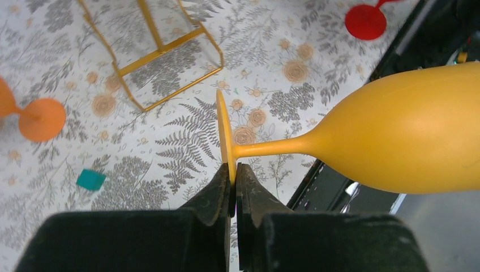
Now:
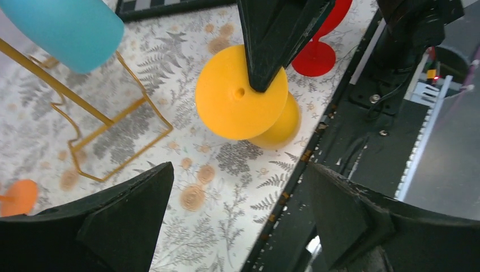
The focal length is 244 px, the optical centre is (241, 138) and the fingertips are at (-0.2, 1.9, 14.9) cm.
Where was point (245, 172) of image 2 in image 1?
[295, 120]
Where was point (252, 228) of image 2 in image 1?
[300, 171]
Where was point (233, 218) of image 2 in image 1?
[282, 160]
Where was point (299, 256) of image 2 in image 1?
[339, 197]
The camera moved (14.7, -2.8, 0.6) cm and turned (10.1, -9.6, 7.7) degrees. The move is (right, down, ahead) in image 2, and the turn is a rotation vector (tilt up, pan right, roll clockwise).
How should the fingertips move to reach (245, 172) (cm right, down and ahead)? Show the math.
Same point in image 1: (295, 120)
Lens distortion: small
Corrected for the turn = (295, 120) rotated by (-10.1, 9.6, -7.7) degrees = (340, 153)
Shift in x = 340 - 245 = 95 px
Pixels from centre = 340 - 241 = 99 px
Depth = (focal length × move right - pixels from centre × move ahead) / shift = (244 × 14.7 - 99 × 0.6) / 95 = (3586.8 - 59.4) / 95 = 3527.4 / 95 = 37.1 cm
Right of the camera = (x - centre x) × depth / focal length = (245 - 241) × 37.1 / 244 = 0.6 cm
Down from the camera = (y - centre y) × depth / focal length = (172 - 138) × 37.1 / 244 = 5.2 cm
From the fingertips = (right, down, depth) - fingertips = (0.6, 5.2, 37.1) - (-0.2, 1.9, 14.9) = (0.8, 3.3, 22.2) cm
Between the fingers? no
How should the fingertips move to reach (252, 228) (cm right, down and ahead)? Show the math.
Same point in image 1: (300, 171)
Lens distortion: small
Corrected for the turn = (300, 171) rotated by (-10.1, 9.6, -7.7) degrees = (356, 208)
Shift in x = 356 - 252 = 104 px
Pixels from centre = 356 - 241 = 115 px
Depth = (focal length × move right - pixels from centre × move ahead) / shift = (244 × 14.7 - 115 × 0.6) / 104 = (3586.8 - 69) / 104 = 3517.8 / 104 = 33.8 cm
Right of the camera = (x - centre x) × depth / focal length = (252 - 241) × 33.8 / 244 = 1.5 cm
Down from the camera = (y - centre y) × depth / focal length = (228 - 138) × 33.8 / 244 = 12.5 cm
From the fingertips = (right, down, depth) - fingertips = (1.5, 12.5, 33.8) - (-0.2, 1.9, 14.9) = (1.7, 10.6, 18.9) cm
Between the fingers? no
